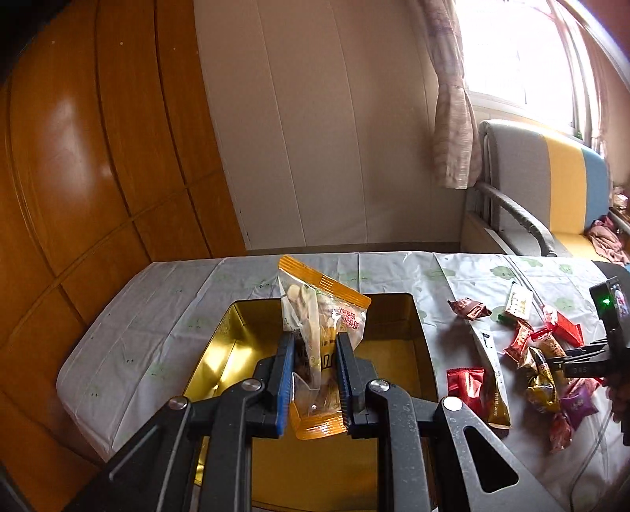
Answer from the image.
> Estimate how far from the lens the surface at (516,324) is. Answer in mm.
275mm.
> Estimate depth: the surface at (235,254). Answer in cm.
About 148.9cm from the camera.
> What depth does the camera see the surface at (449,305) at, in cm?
The surface at (449,305) sits about 35.2cm away.
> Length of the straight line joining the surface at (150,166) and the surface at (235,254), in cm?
Just about 81.5cm.
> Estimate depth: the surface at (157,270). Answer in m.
0.655m, roughly.
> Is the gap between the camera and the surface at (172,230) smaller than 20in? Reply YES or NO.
NO
